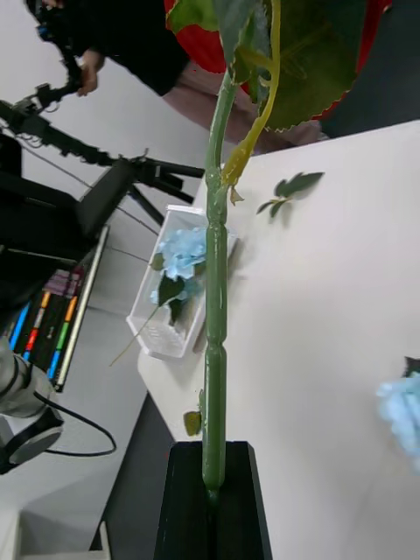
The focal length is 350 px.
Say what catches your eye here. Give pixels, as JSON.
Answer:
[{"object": "red artificial rose", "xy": [199, 45]}]

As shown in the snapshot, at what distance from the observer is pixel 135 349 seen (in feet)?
8.965

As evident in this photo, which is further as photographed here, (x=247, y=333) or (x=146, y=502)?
(x=146, y=502)

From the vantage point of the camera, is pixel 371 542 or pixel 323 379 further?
pixel 323 379

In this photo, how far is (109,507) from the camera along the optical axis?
115.12 inches

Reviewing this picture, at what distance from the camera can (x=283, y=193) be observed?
72.2cm

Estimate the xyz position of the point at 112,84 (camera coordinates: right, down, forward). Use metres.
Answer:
(-0.611, -1.293, 2.237)

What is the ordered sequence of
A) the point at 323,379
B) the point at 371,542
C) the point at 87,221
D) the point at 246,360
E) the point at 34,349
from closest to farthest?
1. the point at 87,221
2. the point at 371,542
3. the point at 323,379
4. the point at 246,360
5. the point at 34,349

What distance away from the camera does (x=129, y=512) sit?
2586 mm

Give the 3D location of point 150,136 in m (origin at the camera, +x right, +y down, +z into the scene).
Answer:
(-0.392, -1.022, 2.424)

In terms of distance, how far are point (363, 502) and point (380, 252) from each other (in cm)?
32.0

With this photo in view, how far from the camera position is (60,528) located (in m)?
2.814

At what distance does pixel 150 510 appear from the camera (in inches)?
91.76

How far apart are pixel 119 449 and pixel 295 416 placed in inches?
109.37

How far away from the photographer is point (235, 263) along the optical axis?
81.9 cm

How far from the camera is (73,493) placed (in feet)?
9.156

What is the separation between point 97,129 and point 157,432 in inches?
86.33

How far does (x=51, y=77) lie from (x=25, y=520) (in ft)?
10.562
